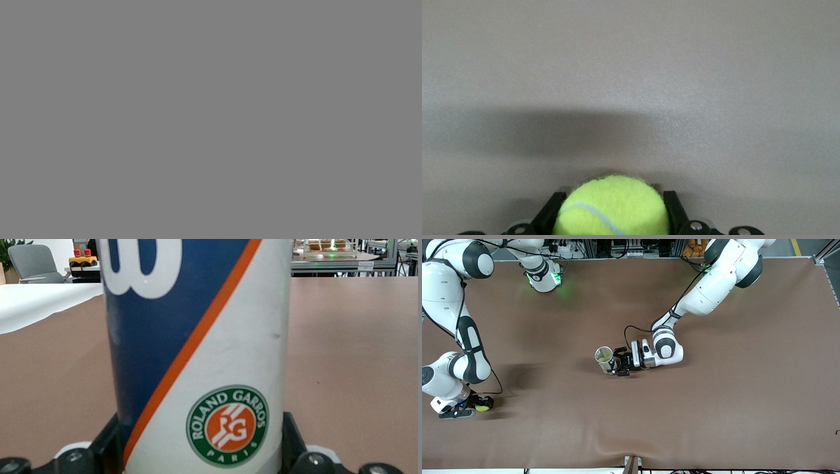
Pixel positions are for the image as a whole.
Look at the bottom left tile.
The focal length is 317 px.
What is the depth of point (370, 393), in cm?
34.1
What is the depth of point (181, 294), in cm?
9.3
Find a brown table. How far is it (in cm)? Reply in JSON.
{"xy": [393, 362], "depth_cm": 41.8}
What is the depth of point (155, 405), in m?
0.105
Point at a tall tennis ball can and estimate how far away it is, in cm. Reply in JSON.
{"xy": [198, 305], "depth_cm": 9.4}
